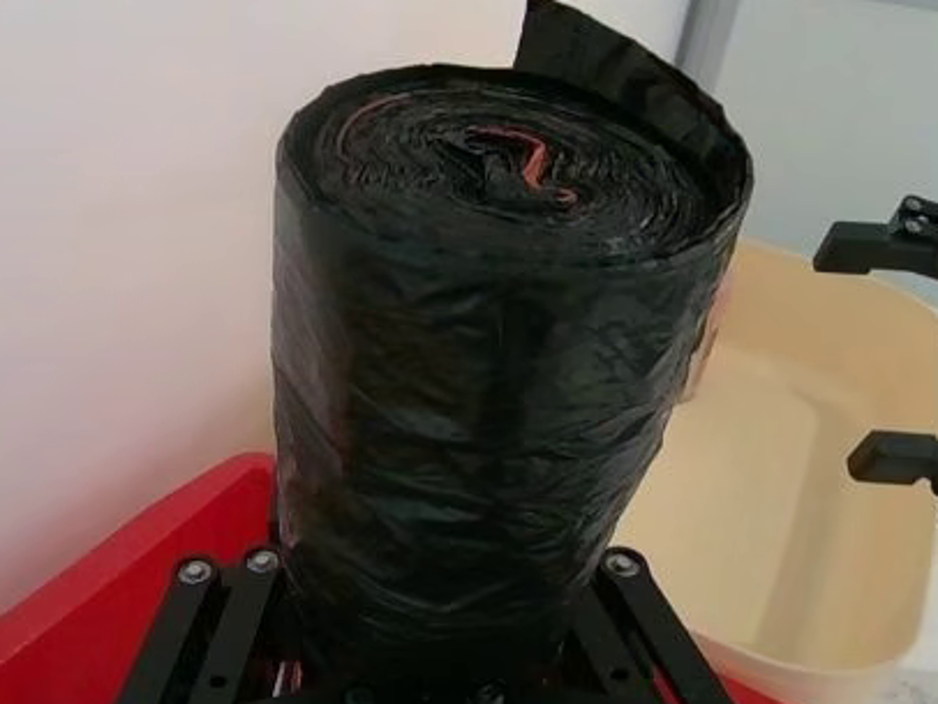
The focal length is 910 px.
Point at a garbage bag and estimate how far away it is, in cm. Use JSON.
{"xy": [502, 238], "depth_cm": 8.5}
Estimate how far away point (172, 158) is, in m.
0.32
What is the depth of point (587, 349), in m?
0.09
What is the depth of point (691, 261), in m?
0.09
